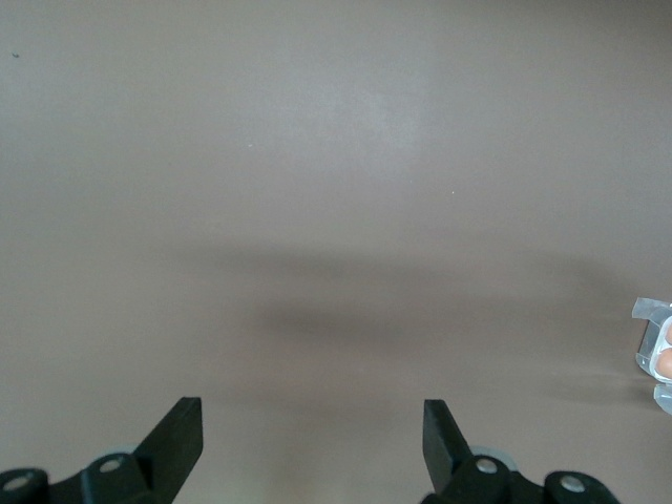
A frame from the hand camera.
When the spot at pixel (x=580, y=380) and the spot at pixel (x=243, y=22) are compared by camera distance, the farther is the spot at pixel (x=580, y=380).
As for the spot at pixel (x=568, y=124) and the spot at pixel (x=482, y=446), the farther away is the spot at pixel (x=482, y=446).
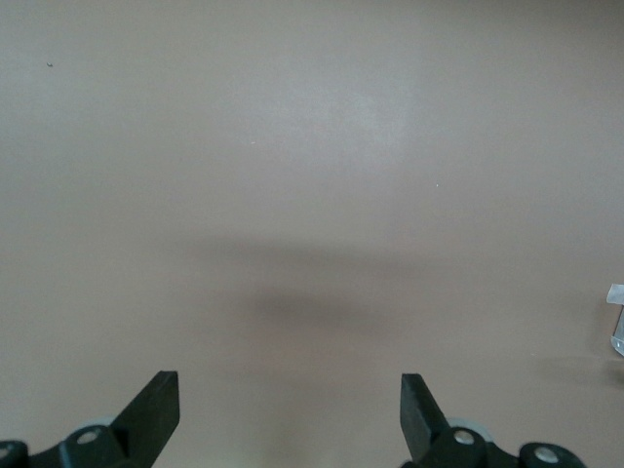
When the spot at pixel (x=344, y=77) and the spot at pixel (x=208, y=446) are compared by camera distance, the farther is the spot at pixel (x=208, y=446).
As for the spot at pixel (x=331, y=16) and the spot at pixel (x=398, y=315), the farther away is the spot at pixel (x=398, y=315).
